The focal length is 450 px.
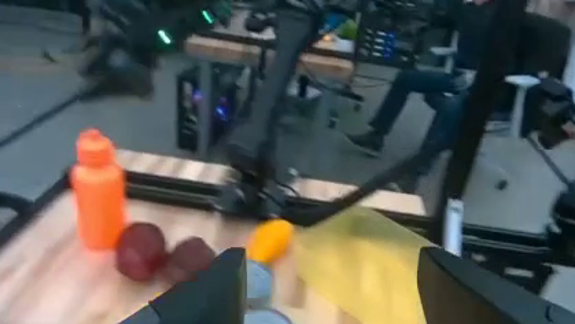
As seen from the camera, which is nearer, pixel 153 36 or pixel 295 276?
pixel 153 36

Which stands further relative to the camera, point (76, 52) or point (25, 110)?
point (76, 52)

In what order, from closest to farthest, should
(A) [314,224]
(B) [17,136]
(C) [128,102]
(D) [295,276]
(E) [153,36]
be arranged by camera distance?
(E) [153,36] < (D) [295,276] < (A) [314,224] < (B) [17,136] < (C) [128,102]

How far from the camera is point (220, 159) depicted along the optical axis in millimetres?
2621

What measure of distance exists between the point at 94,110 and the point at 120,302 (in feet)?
10.021

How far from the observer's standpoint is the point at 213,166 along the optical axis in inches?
41.02

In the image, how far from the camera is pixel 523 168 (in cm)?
318.0

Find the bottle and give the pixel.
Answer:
[99,209]

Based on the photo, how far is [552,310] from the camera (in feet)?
0.228

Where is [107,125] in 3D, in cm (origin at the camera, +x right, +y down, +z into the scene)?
(-126.8, -25.4, 318.2)

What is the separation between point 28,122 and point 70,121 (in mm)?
266

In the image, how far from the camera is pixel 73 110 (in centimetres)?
334.4

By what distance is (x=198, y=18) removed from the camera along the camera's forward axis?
0.565 m

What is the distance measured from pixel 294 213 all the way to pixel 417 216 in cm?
25.4

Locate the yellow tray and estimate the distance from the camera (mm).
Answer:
(368,273), 754 mm

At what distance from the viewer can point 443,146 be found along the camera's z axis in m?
0.762

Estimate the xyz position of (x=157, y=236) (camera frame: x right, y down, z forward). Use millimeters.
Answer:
(-203, 117, 693)

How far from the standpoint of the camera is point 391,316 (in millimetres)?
652

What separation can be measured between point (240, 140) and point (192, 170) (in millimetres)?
249
